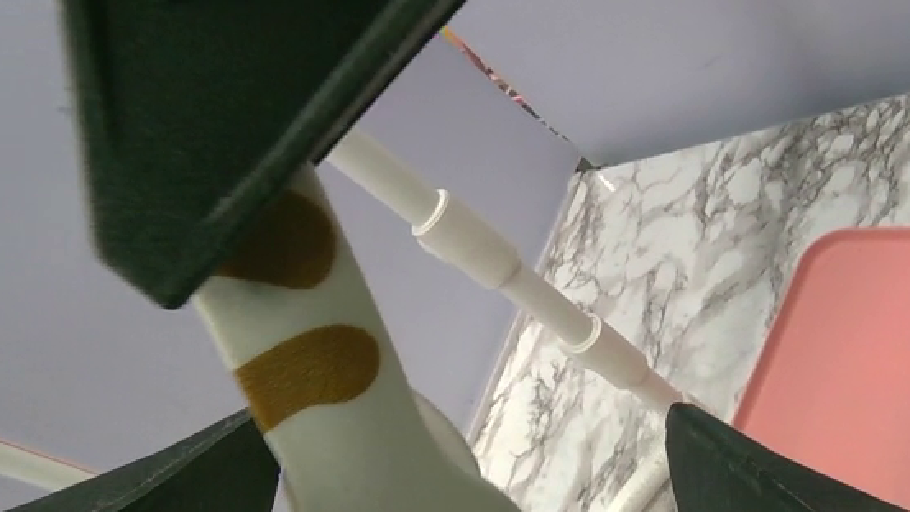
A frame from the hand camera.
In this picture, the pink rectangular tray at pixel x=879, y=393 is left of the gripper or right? right
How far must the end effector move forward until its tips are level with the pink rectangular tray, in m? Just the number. 0.189
